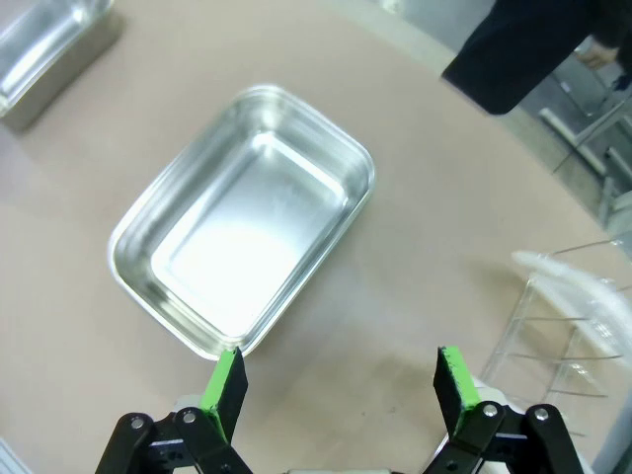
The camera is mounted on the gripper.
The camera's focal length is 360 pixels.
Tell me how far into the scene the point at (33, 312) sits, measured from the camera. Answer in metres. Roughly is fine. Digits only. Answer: 0.26
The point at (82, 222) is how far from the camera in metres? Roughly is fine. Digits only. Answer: 0.28
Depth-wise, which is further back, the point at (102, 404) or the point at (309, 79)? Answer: point at (309, 79)
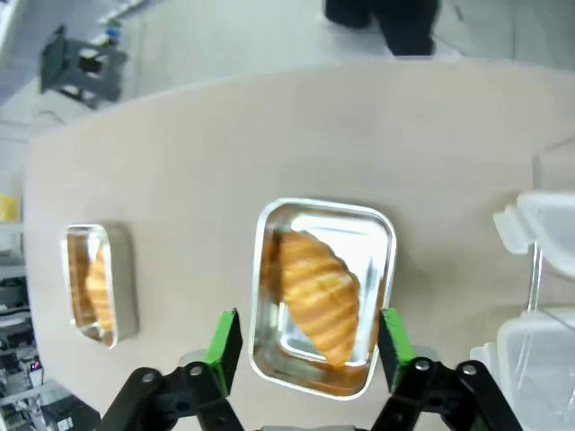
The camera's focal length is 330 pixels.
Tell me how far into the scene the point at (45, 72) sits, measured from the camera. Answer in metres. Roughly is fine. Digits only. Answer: 1.37
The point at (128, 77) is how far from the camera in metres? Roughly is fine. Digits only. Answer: 1.67
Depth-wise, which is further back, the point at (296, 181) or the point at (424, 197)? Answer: point at (296, 181)
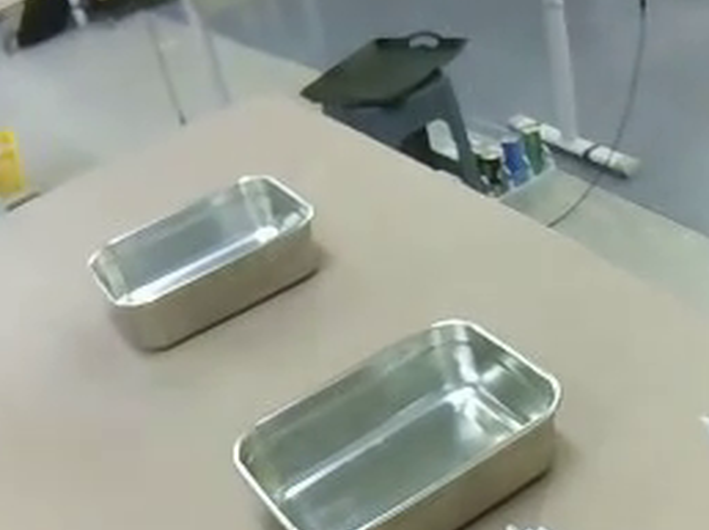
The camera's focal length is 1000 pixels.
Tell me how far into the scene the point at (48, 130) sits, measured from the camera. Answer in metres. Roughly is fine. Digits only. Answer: 4.00
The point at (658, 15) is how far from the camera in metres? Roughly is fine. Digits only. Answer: 3.56
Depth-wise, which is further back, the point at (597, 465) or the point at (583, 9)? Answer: point at (583, 9)
